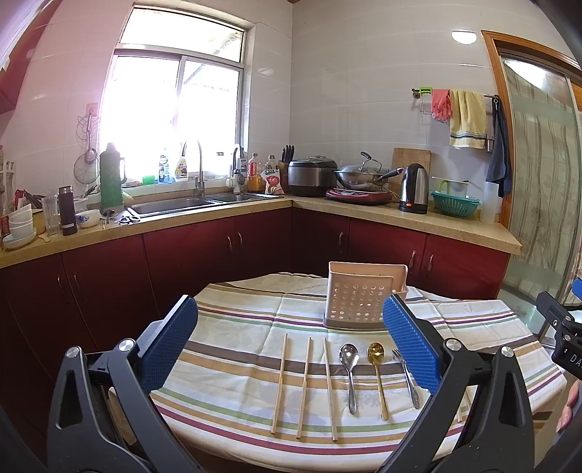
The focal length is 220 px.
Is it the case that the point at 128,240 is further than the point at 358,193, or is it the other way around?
the point at 358,193

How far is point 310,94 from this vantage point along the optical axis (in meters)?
1.63

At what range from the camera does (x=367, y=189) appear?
3.707 feet

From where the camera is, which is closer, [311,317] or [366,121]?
[311,317]

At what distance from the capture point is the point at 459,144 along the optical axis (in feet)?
3.00

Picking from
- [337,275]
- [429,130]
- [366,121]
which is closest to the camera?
[337,275]

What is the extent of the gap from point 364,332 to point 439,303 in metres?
0.29

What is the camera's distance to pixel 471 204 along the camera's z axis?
810mm

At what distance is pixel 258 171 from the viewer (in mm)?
1461

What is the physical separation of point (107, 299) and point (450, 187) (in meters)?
1.61

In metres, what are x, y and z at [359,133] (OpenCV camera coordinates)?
(0.487, -0.718, 1.427)

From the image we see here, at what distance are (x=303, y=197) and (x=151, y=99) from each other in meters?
1.23

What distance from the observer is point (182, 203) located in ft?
3.74

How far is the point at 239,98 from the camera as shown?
1538mm

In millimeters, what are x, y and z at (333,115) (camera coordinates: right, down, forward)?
(327, -919, 1539)

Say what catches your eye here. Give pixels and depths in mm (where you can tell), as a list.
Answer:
- gold spoon [378,378]: 326 mm
- round table [233,349]: 403 mm
- silver spoon [349,375]: 340 mm
- sink [175,207]
- fork [407,378]
- beige perforated utensil holder [366,298]: 444 mm

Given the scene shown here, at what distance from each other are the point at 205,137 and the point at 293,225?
0.93 m

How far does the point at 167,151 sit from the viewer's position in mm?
1168
